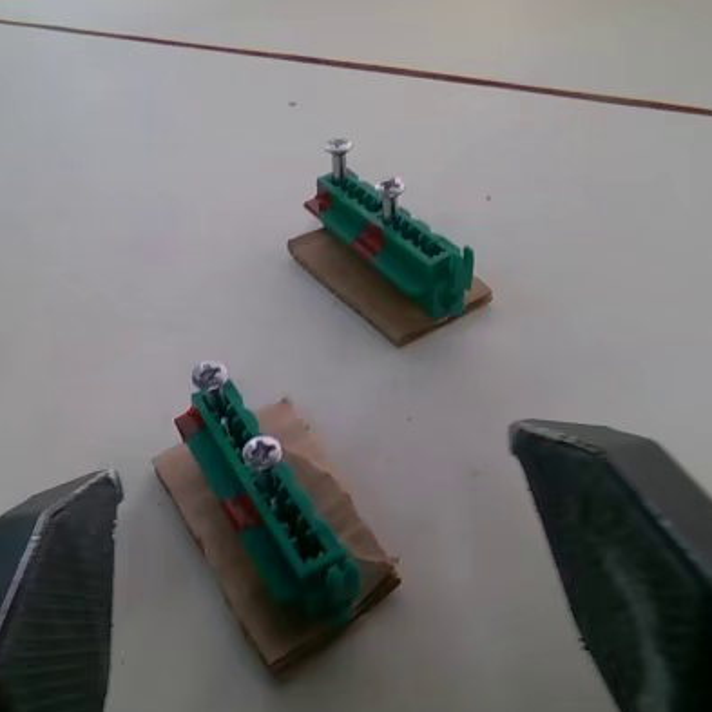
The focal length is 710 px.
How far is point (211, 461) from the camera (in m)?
0.120
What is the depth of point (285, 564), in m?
0.106
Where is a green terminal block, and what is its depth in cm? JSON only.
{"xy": [308, 569], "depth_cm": 10.0}
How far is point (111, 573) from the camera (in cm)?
10.0
